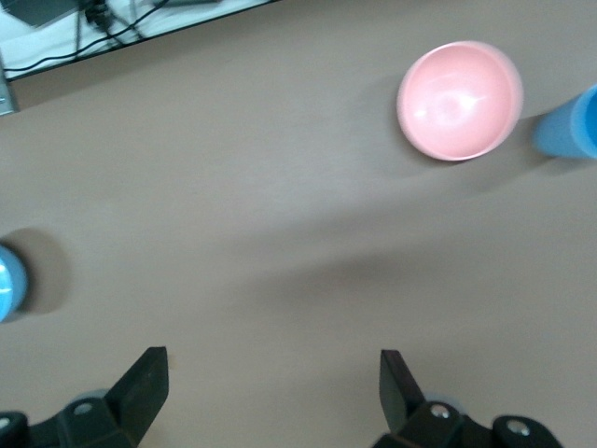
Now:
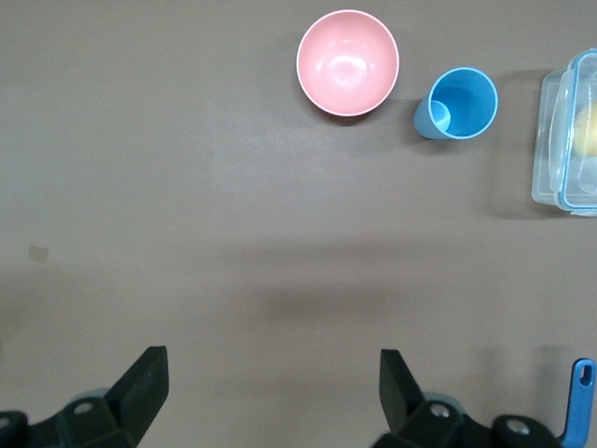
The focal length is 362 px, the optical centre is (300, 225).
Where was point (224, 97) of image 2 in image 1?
[320, 161]
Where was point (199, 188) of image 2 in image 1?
[310, 260]
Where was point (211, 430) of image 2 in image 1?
out of view
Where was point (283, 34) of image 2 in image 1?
[371, 82]
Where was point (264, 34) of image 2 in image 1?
[351, 86]
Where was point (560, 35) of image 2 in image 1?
out of view
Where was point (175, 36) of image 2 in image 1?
[258, 110]
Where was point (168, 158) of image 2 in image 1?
[273, 236]
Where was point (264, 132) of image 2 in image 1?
[369, 189]
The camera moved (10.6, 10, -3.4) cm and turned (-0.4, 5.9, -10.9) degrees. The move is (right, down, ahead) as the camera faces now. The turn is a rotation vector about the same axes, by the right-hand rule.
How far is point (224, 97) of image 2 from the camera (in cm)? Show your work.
In image 1: (320, 161)
Lens distortion: small
With the camera's turn undone = (320, 161) rotated by (0.4, -5.9, 10.9) degrees = (295, 160)
Parallax in x = 295 − 224 = 71 px
Pixels from centre = 295 − 300 = -5 px
Depth = (focal length × move right − pixels from centre × move ahead) / parallax = (362 × 10.6 − (-5) × (-3.4)) / 71 = (3837.2 − 17) / 71 = 3820.2 / 71 = 53.8 cm
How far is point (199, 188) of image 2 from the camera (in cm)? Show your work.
In image 1: (310, 260)
Lens distortion: small
With the camera's turn undone = (310, 260) rotated by (0.4, -5.9, 10.9) degrees = (266, 255)
Parallax in x = 266 − 199 = 67 px
Pixels from centre = 266 − 300 = -34 px
Depth = (focal length × move right − pixels from centre × move ahead) / parallax = (362 × 10.6 − (-34) × (-3.4)) / 67 = (3837.2 − 115.6) / 67 = 3721.6 / 67 = 55.5 cm
